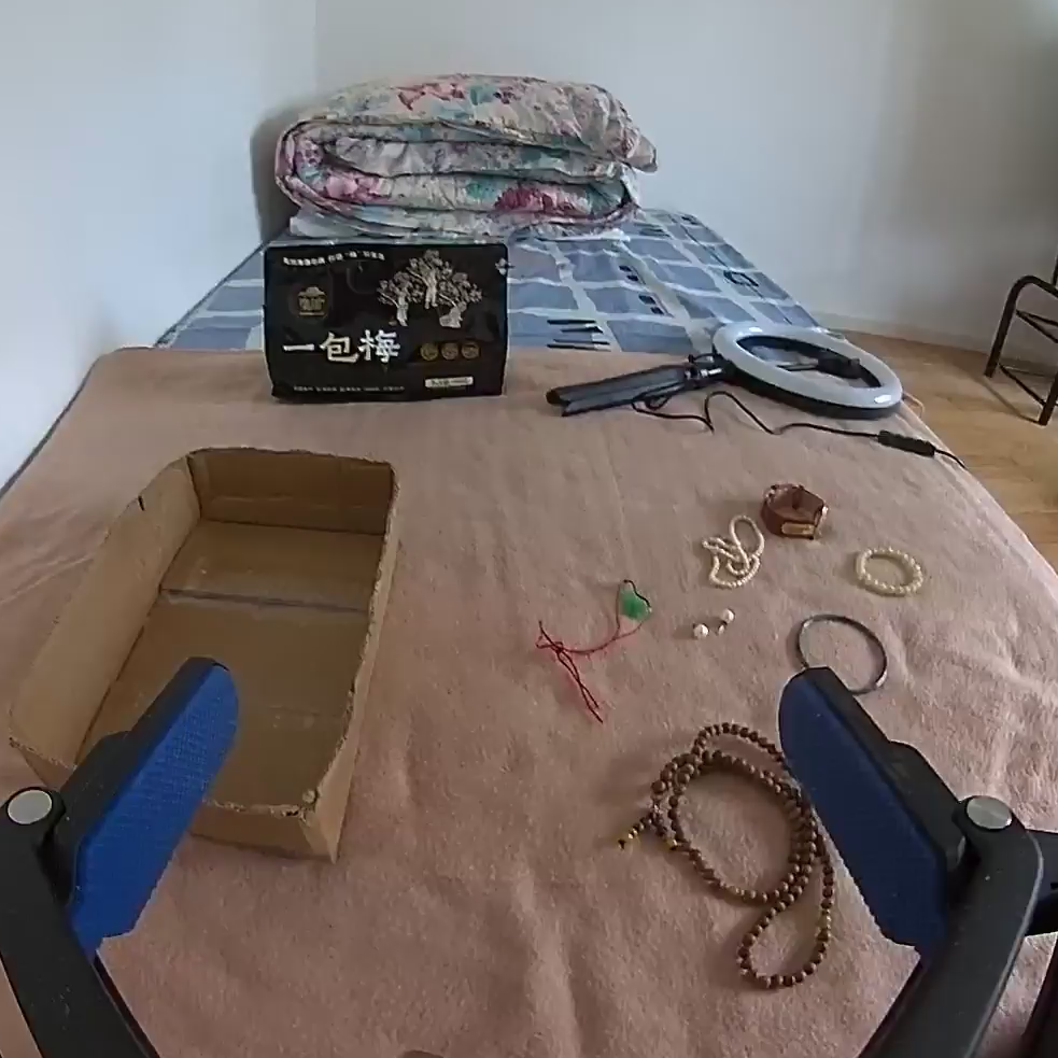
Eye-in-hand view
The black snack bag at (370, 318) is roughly 15.2cm across.
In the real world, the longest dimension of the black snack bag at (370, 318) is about 23.4cm.
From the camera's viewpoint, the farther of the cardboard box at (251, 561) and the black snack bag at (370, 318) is the black snack bag.
